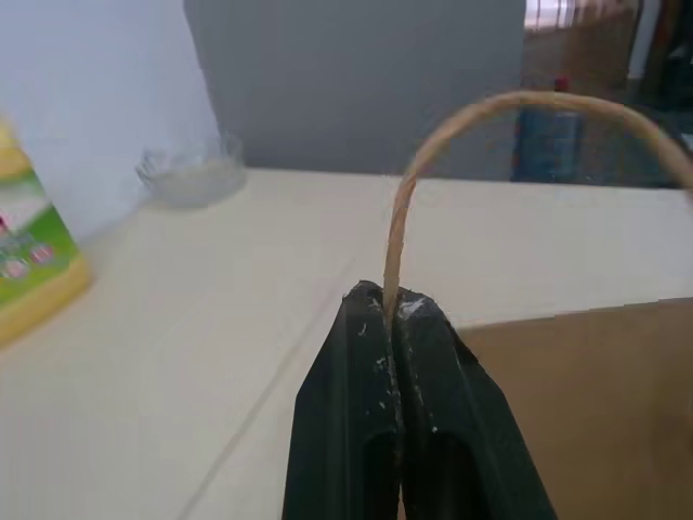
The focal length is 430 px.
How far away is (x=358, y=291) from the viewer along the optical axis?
3.49 inches

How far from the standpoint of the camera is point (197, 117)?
0.82 m

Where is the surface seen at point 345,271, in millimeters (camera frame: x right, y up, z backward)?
(1, -11, -474)

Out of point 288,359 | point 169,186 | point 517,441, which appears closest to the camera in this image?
point 517,441

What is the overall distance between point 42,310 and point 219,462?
0.30 metres

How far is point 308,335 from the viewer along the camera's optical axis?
40.3 centimetres

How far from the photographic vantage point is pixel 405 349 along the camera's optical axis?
0.07m

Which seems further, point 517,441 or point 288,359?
point 288,359

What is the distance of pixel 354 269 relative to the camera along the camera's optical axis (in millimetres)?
473

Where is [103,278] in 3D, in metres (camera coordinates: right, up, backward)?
(-0.305, -0.022, -0.537)

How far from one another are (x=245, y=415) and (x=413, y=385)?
1.001 ft

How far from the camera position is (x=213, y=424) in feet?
1.09

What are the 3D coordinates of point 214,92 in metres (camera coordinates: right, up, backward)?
(-0.253, 0.329, -0.828)

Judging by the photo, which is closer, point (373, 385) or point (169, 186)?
point (373, 385)

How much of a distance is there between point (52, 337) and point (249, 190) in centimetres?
35.2

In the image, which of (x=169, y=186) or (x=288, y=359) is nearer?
(x=288, y=359)

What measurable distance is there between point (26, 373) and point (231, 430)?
0.782 ft

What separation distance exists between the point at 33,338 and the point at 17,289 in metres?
0.06

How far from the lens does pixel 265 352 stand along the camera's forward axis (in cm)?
39.2

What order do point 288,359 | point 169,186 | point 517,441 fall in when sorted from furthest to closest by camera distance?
1. point 169,186
2. point 288,359
3. point 517,441

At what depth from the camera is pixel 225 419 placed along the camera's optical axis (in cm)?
33.5

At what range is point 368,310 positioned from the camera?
7.9cm
